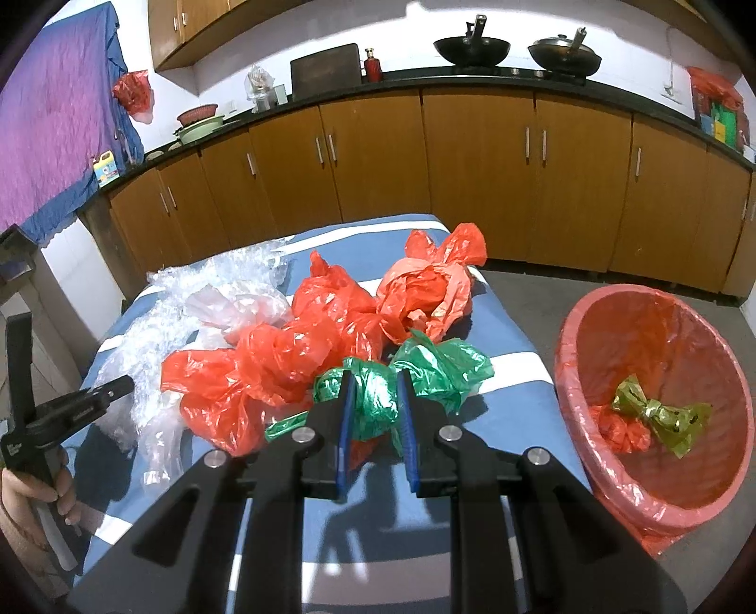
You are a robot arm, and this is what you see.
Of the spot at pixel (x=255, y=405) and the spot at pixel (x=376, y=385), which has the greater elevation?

the spot at pixel (x=376, y=385)

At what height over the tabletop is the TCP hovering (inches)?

about 2.6 inches

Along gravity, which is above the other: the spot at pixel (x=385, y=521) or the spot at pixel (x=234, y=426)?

the spot at pixel (x=234, y=426)

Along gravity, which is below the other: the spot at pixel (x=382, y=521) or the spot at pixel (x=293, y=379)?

the spot at pixel (x=382, y=521)

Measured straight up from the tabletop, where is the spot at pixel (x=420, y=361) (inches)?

about 2.7 inches

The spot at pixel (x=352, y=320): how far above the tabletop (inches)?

about 2.0 inches

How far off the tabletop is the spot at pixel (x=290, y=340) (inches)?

about 2.9 inches

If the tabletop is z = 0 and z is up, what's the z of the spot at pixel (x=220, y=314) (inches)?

about 2.8 inches

